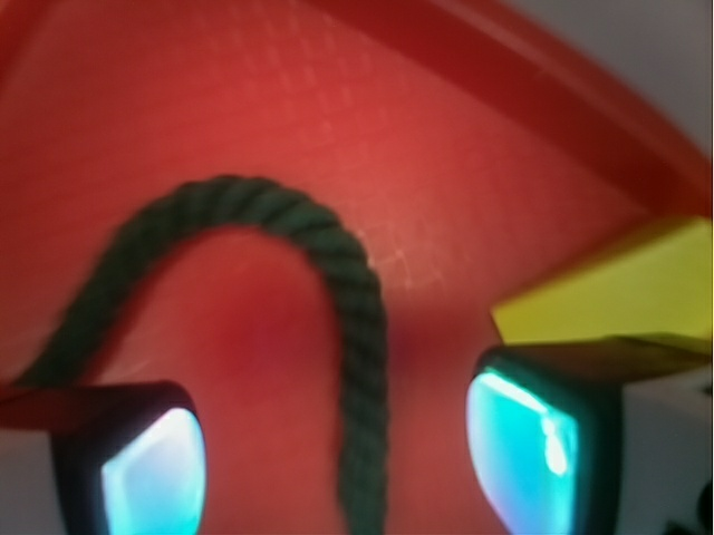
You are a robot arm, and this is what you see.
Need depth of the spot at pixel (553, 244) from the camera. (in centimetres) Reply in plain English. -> Around 10.3 centimeters.
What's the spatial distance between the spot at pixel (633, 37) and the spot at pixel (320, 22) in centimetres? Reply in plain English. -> ~10.2 centimeters
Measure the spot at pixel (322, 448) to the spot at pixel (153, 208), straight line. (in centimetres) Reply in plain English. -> 7.7 centimeters
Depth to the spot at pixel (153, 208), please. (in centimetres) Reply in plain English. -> Estimated at 9.2 centimeters.
